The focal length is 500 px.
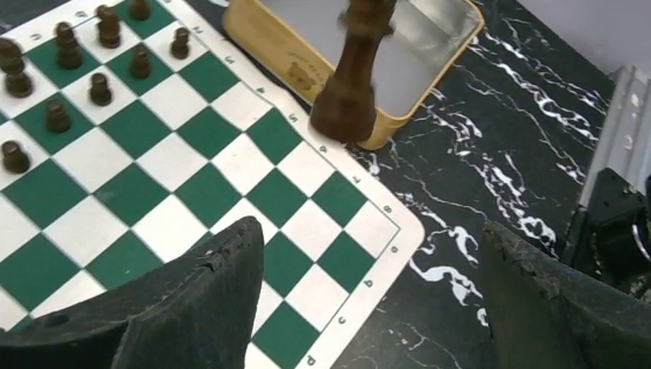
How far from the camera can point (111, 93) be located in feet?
1.259

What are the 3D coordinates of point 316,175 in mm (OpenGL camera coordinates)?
(-6, 8, -419)

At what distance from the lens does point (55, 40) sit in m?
0.392

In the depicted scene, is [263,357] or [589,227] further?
[589,227]

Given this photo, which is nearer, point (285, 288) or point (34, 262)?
point (34, 262)

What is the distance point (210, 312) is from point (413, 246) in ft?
1.095

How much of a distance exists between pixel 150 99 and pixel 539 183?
0.375 metres

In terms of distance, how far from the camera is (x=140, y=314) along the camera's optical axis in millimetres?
81

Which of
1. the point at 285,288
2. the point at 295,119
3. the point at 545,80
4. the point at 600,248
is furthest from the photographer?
the point at 545,80

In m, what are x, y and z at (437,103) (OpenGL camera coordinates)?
(0.114, 0.082, -0.495)

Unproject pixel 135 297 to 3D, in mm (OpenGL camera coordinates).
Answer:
(-32, -19, -90)

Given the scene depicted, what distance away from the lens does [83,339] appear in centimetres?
6.4

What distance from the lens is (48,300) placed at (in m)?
0.327

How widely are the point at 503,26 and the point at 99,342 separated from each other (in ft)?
1.978

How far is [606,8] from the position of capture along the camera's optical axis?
58.0cm

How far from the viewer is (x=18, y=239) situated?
1.098ft

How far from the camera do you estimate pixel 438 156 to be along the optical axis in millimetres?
471

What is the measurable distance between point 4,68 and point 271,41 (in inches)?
7.25

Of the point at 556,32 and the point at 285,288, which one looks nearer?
the point at 285,288

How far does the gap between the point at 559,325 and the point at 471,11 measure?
0.464m

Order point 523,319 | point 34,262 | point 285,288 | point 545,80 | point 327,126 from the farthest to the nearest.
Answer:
point 545,80 > point 285,288 > point 34,262 > point 327,126 > point 523,319

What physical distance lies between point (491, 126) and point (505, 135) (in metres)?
0.018

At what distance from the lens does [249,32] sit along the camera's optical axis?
42.4 cm
